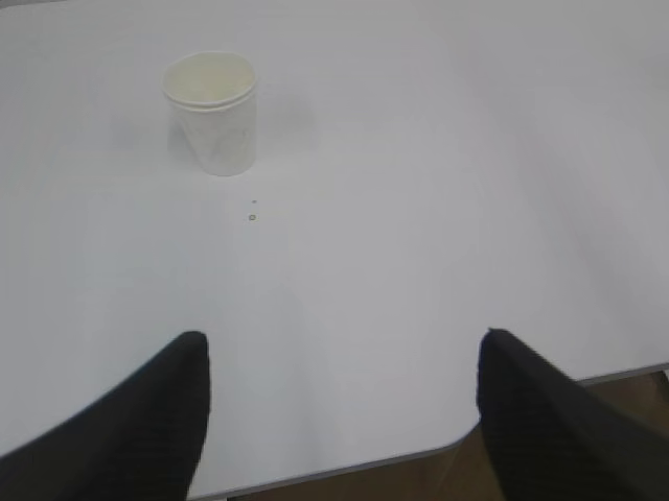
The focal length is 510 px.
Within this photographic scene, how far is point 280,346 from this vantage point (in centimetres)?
37.2

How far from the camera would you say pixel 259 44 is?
0.591 meters

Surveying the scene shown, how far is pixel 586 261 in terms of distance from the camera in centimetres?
41.6

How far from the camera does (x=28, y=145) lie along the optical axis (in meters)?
0.491

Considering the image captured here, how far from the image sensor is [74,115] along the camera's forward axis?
1.694 feet

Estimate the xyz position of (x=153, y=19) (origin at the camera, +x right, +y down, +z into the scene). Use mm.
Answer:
(-217, -257, 620)

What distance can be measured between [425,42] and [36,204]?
0.437 metres

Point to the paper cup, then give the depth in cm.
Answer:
(211, 114), 40.4 cm

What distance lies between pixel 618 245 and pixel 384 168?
0.206m

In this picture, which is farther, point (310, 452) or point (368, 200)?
point (368, 200)

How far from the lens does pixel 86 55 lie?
57.5 cm

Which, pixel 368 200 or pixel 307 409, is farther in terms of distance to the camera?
pixel 368 200

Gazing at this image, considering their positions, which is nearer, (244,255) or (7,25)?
(244,255)

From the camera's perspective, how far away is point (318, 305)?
1.287 feet

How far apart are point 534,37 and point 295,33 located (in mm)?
277

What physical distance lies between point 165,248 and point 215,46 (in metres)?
0.280

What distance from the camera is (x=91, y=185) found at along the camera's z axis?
0.462 m

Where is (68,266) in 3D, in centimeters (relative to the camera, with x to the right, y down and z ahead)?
(-21.2, 2.6, 41.2)
